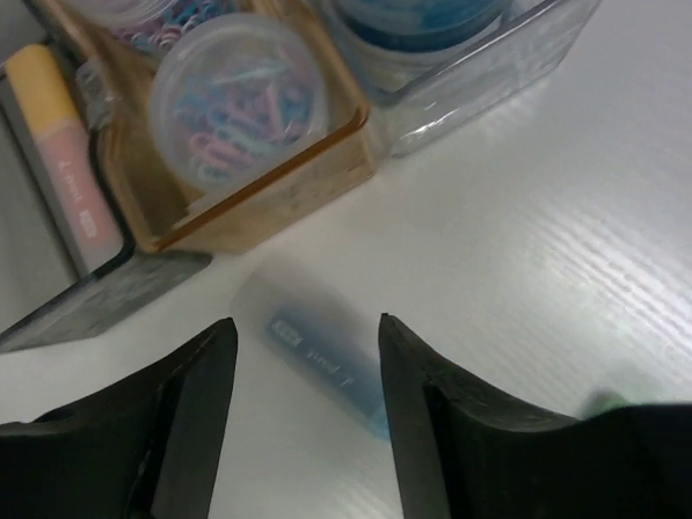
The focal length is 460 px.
Distance of the blue highlighter located at (335, 362) from the gripper fingertips?

3.5 centimeters

